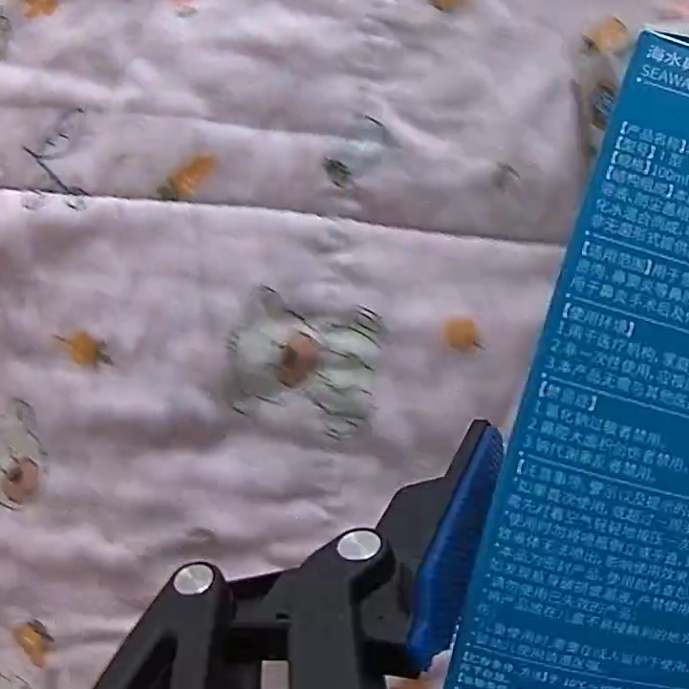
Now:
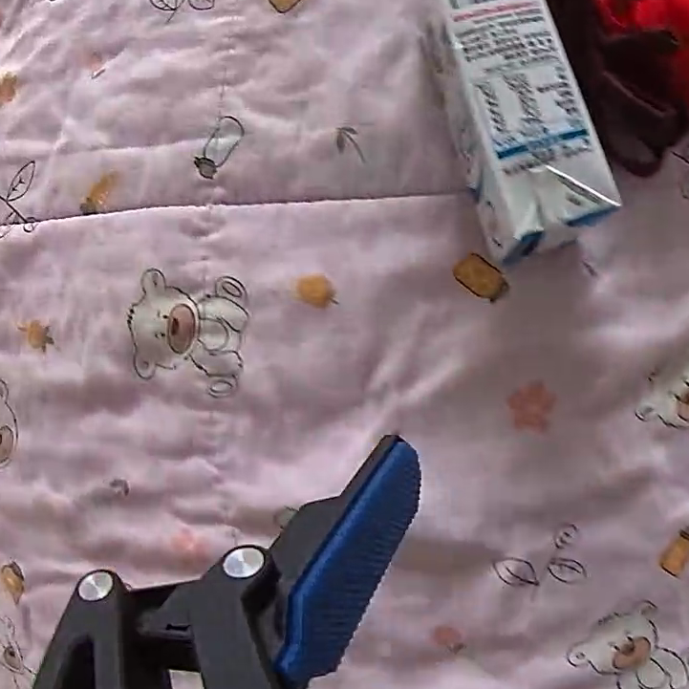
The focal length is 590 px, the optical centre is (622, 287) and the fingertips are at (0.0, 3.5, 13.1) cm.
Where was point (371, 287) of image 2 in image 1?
[516, 334]
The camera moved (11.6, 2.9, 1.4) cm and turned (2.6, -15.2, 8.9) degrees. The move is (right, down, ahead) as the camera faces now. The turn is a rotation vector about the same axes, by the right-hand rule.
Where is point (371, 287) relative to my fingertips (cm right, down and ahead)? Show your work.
Match in image 1: (516, 334)
Lens distortion: large, but it has little effect on this depth
With the camera's turn undone = (516, 334) rotated by (-2.6, 15.2, -8.9) degrees = (684, 364)
Parallax in x = 684 - 371 = 313 px
Pixels from centre = 684 - 622 = 62 px
Depth = (focal length * move right - pixels from centre * move ahead) / parallax = (590 * 11.6 - 62 * 1.4) / 313 = (6844 - 86.8) / 313 = 6757.2 / 313 = 21.6 cm
Right of the camera ~ -9.8 cm
Down from the camera ~ 0.0 cm
From the fingertips = (right, down, depth) - fingertips = (-9.8, 0.0, 21.6) - (0.0, 3.5, 13.1) = (-9.8, -3.5, 8.5) cm
Is that point where the fingertips would close? no
